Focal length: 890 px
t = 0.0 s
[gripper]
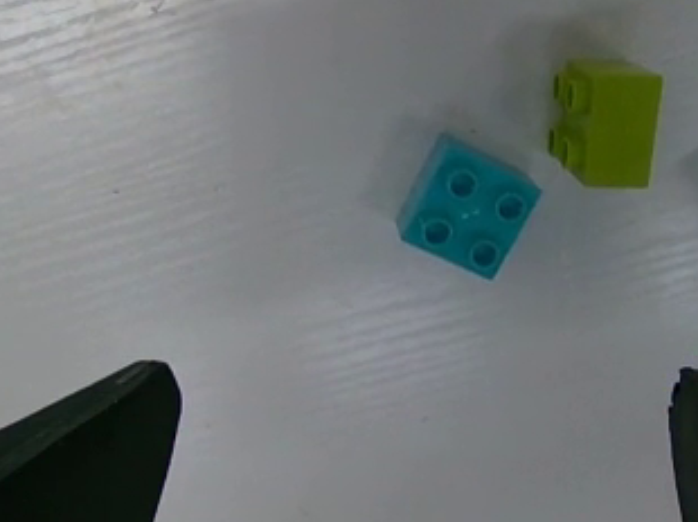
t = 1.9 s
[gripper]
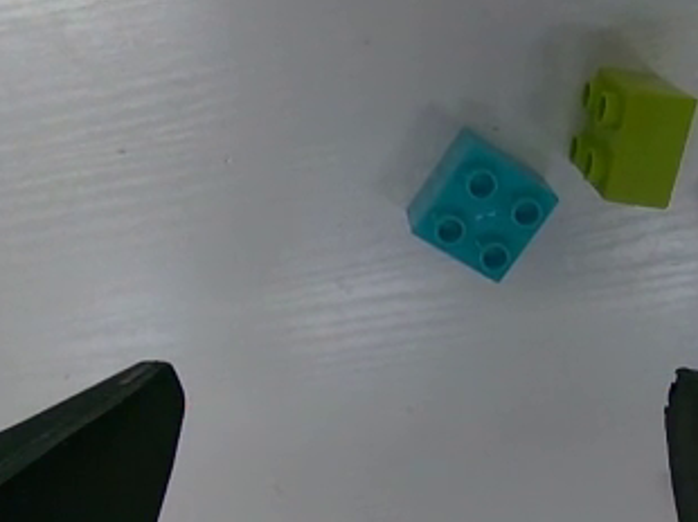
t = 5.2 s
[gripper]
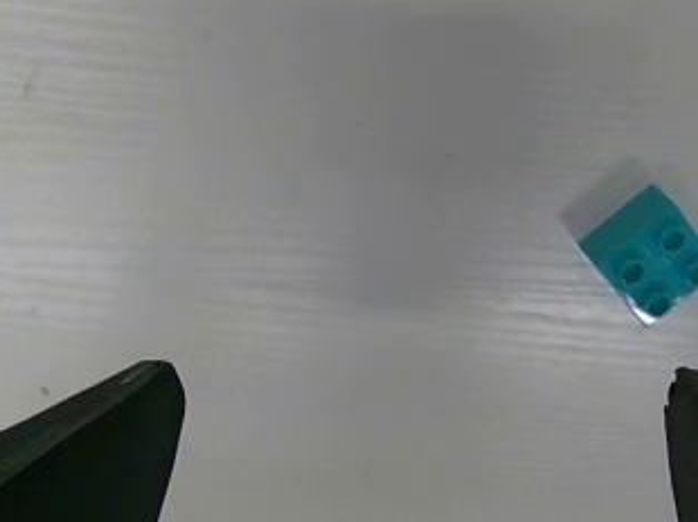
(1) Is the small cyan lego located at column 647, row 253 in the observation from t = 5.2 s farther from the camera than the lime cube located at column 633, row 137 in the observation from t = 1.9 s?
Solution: yep
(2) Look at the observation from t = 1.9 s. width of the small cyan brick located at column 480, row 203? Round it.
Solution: 3 cm
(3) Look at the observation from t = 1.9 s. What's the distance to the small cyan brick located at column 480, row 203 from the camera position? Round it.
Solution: 25 cm
